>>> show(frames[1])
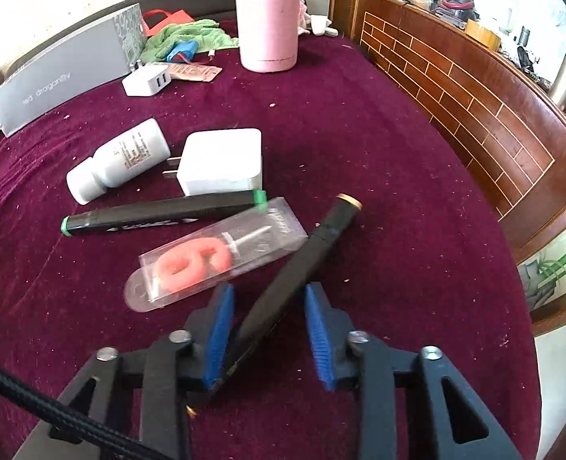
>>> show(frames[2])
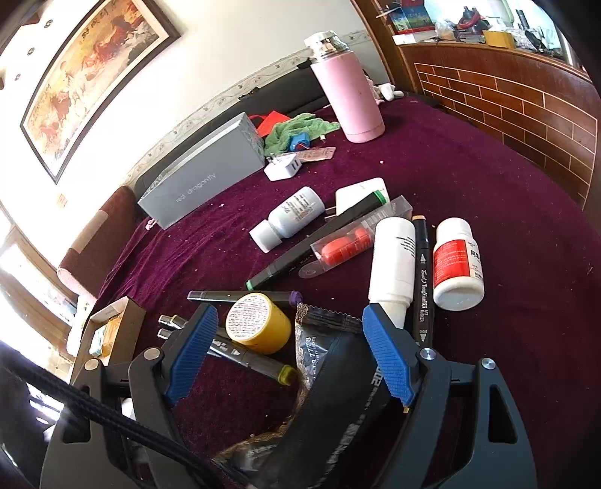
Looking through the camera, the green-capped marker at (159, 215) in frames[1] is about 13.4 cm away.
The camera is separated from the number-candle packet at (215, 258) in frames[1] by 12.3 cm.
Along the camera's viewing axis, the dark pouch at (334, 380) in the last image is 9.7 cm out.
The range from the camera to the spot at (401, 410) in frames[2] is 9.6 cm.
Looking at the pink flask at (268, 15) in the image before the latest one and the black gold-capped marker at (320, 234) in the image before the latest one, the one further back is the pink flask.
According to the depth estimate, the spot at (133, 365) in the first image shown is 6.3 cm from the camera.
